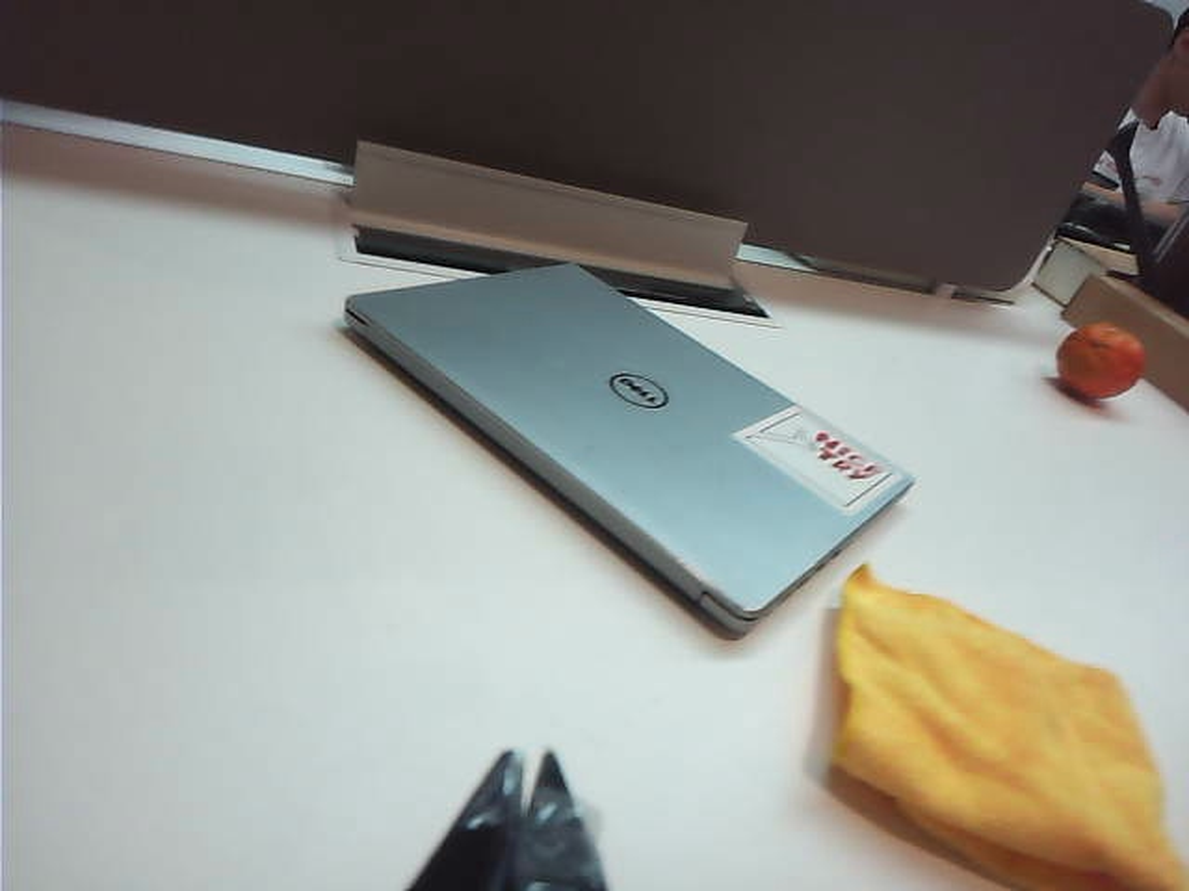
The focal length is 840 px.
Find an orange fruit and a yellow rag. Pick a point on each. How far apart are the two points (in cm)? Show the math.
Orange fruit: at (1100, 362), depth ≈ 84.5 cm
Yellow rag: at (994, 726), depth ≈ 39.2 cm
Gap across the image ≈ 37.7 cm
Depth gap = 84.5 − 39.2 = 45.3 cm
Distance = √(gap across the image² + depth gap²) = √(37.7² + 45.3²) = 58.9 cm
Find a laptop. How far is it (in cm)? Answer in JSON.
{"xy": [614, 418], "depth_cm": 51.5}
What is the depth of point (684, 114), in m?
0.783
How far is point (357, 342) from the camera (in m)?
0.537
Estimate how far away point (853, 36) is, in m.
0.774
